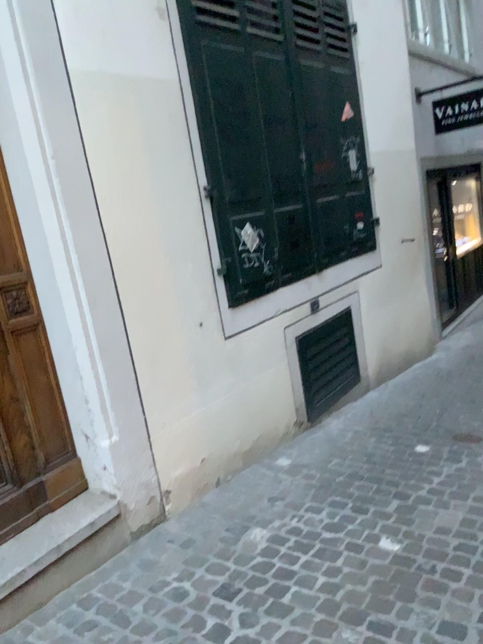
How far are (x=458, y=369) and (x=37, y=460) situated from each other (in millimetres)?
3808

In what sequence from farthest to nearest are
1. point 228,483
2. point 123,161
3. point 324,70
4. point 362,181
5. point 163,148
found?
1. point 362,181
2. point 324,70
3. point 228,483
4. point 163,148
5. point 123,161

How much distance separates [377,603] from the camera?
75.6 inches

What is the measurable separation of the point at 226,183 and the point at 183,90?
55 cm

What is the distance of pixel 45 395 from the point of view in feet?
7.83

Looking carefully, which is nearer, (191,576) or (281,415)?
(191,576)

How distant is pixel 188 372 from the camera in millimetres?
2801

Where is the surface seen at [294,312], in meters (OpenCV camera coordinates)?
(0.37, -0.02, 3.64)

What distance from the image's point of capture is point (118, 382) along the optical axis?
96.3 inches

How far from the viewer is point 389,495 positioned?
2.72 m

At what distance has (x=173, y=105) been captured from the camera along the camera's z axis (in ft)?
9.02

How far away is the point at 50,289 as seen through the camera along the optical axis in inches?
92.2

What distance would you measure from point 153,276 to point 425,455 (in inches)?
75.9

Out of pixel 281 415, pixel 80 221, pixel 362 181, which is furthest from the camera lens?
pixel 362 181

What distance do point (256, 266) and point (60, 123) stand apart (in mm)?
1474

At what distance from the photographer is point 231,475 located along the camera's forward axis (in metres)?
3.08

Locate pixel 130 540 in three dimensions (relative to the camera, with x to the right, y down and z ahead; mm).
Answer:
(-505, 1042, 2453)

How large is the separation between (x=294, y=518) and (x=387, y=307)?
280 centimetres

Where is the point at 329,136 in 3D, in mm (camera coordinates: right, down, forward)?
(685, -1375, 4086)

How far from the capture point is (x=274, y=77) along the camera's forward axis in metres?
3.46

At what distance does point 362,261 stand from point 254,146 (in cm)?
167

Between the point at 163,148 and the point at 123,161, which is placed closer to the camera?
the point at 123,161

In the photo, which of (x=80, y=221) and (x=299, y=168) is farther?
(x=299, y=168)
